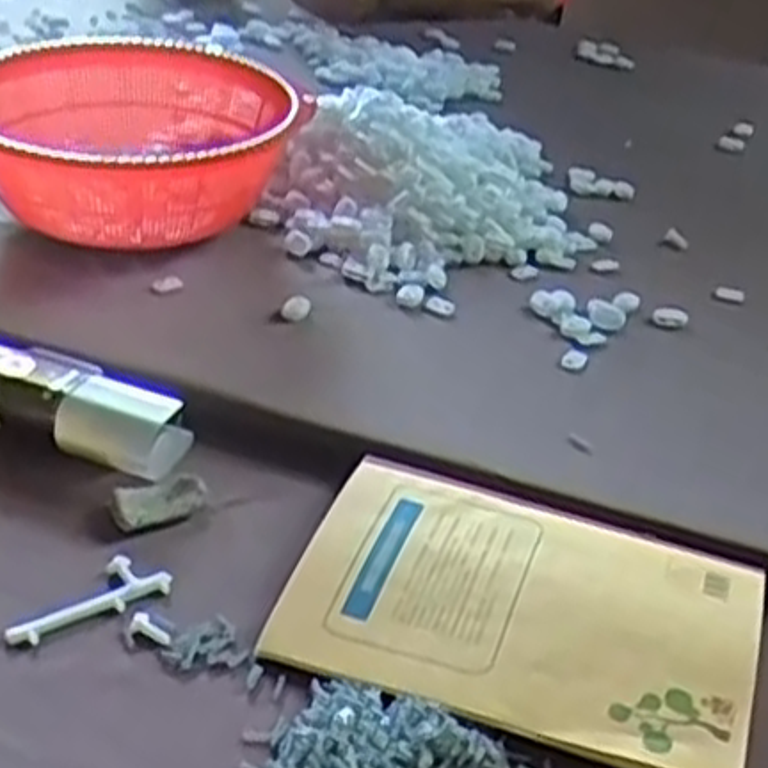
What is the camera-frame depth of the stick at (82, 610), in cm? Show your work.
Edges: (3, 638), (170, 573)
True size across the view ≈ 8.0 cm
Apparent size = √((170 − 3)² + (638 − 573)²) = 179 px
Focal length ≈ 1170 px
Depth = focal length × true size ÷ apparent size = 1170 × 8.0 ÷ 179 = 52.3 cm
